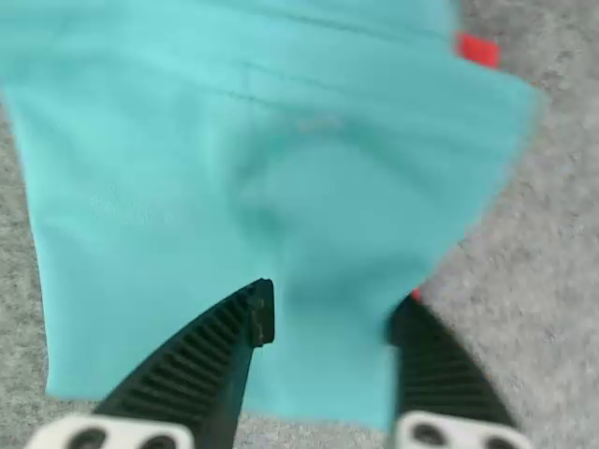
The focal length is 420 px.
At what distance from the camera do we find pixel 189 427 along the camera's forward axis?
77 mm

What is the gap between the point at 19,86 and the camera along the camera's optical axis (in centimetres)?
15.7

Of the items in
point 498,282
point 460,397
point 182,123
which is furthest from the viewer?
point 498,282

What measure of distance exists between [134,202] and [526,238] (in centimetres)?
18.5

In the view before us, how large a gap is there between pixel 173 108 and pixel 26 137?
0.057m

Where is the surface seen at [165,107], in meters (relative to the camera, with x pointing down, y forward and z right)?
(-0.044, 0.163, -0.051)

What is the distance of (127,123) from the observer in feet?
0.536

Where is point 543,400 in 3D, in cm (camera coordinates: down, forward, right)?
(10.0, 23.7, 13.8)

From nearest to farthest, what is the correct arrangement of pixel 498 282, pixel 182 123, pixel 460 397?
pixel 460 397, pixel 182 123, pixel 498 282

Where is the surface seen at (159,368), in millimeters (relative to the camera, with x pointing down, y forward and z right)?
(32, 92, -30)

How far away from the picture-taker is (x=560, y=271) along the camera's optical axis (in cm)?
21.8

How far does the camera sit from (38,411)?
20.3cm

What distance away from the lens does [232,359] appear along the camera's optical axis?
9.8 cm

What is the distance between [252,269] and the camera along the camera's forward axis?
0.566 ft

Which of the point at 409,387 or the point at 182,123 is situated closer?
the point at 409,387

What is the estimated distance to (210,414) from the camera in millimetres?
81

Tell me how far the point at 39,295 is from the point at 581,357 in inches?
10.96

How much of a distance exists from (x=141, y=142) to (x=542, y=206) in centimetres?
18.8

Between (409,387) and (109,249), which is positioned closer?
(409,387)

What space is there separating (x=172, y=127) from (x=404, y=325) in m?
0.113

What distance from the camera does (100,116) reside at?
0.532 feet

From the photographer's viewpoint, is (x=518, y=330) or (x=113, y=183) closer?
(x=113, y=183)

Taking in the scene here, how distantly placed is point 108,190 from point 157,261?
0.111 ft
